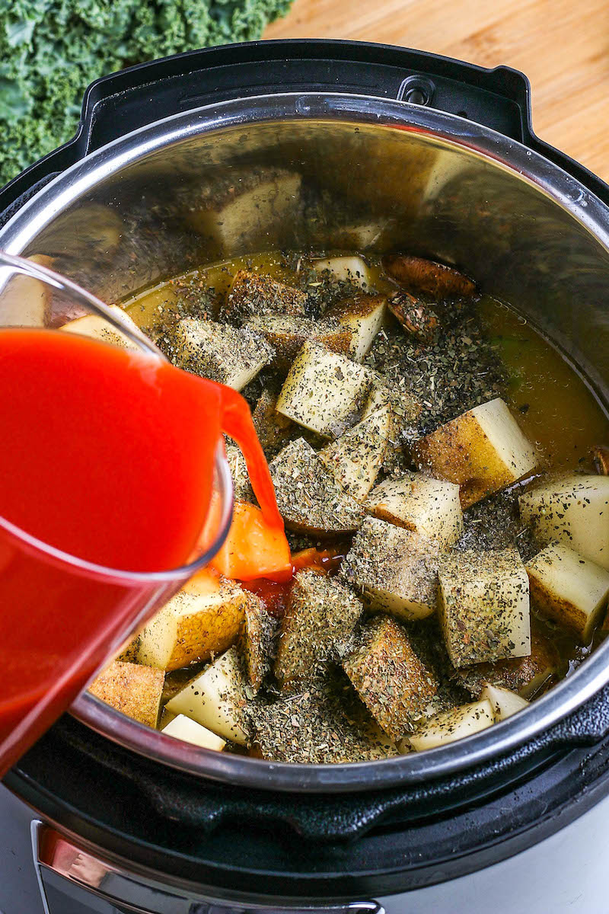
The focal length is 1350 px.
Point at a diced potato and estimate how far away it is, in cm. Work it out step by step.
Position in the image: (390, 676)
Edge pixels: (369, 620), (409, 730)
Size in the image = sqrt((409 - 369)^2 + (730 - 620)^2) = 117 px
Physical size ≈ 3.8 cm
Distance from the camera = focal length * physical size / size in the image = 1350 * 3.8 / 117 = 43.8 cm
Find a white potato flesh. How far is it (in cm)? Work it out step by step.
Position in the image: (484, 606)
Edge pixels: (480, 552), (489, 662)
Size in the image = sqrt((489 - 480)^2 + (662 - 552)^2) = 110 px
Physical size ≈ 3.7 cm
Distance from the camera = focal length * physical size / size in the image = 1350 * 3.7 / 110 = 45.4 cm
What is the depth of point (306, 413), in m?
0.49
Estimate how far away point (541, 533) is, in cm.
48.4
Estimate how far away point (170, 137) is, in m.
0.47
